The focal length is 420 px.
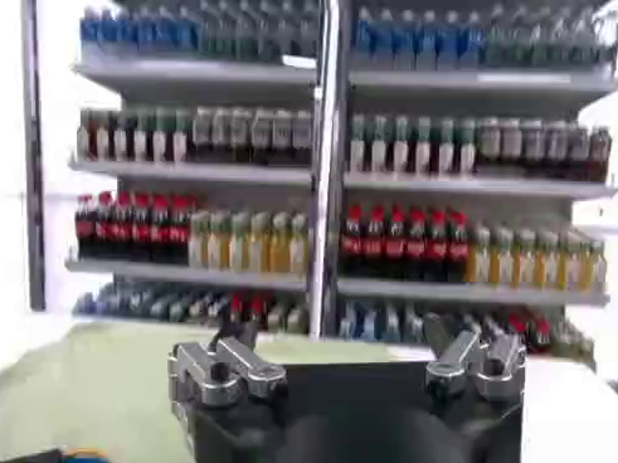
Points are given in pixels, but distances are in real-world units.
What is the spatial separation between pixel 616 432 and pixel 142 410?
544 mm

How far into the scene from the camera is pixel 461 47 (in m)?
1.369

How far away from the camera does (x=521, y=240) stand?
4.330 feet

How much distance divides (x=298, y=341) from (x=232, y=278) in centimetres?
79.0

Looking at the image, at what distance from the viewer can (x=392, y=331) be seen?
4.519ft

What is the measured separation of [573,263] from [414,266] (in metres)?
0.508

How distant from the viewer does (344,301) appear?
63.35 inches

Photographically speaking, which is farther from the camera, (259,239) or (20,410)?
(259,239)

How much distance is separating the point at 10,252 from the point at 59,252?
256mm

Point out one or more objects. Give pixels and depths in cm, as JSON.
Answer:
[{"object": "shirt", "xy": [64, 398], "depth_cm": 50.1}]

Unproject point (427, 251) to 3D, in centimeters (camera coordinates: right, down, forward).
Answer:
(39.7, 6.5, 137.1)

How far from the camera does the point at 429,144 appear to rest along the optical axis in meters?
1.388

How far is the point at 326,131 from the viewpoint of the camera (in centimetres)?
128.8

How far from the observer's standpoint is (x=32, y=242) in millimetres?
2238

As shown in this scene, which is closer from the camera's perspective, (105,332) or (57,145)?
(105,332)

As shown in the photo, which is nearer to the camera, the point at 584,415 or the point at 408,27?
the point at 584,415

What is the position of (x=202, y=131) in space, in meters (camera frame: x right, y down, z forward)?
(-0.371, -0.348, 1.487)

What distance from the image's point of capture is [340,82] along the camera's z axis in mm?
1299
